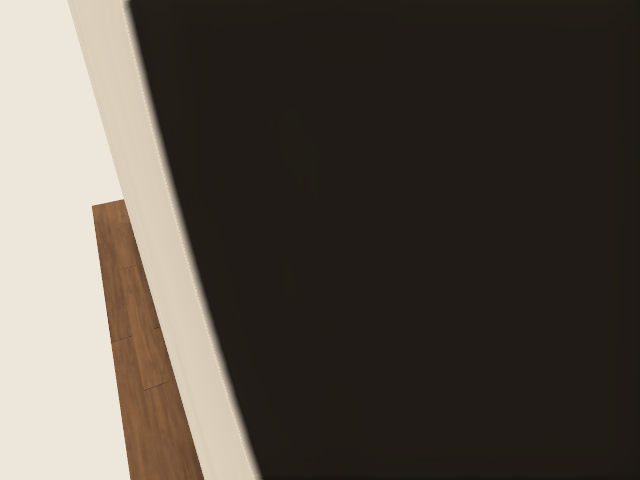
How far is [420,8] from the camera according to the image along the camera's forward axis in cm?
10.2

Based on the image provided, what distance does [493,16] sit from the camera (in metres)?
0.085

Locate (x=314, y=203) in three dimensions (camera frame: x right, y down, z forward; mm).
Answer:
(-2, -15, 188)

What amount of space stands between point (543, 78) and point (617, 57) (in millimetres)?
13

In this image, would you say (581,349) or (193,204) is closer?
(581,349)

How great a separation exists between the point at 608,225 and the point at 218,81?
0.252 m

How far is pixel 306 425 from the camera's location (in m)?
0.303

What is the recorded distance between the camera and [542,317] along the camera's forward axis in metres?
0.093

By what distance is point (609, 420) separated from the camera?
0.277ft

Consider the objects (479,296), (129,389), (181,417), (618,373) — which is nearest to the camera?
(618,373)

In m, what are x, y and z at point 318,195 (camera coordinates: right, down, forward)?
(-0.001, -0.018, 0.182)

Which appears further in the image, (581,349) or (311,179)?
(311,179)

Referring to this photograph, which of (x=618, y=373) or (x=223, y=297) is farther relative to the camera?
(x=223, y=297)

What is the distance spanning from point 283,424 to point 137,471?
8.115 ft

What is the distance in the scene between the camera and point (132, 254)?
13.752 feet

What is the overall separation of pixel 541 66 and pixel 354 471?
0.219 m

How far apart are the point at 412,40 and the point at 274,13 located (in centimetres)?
8.9

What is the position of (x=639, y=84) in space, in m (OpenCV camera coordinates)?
(0.047, -0.023, 0.065)

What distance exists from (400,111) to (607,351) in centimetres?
7.3

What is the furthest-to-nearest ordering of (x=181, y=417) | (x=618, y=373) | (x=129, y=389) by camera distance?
1. (x=129, y=389)
2. (x=181, y=417)
3. (x=618, y=373)

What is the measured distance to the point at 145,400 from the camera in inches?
109.19

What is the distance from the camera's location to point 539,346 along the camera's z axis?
96 mm

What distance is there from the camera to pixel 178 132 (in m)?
0.484
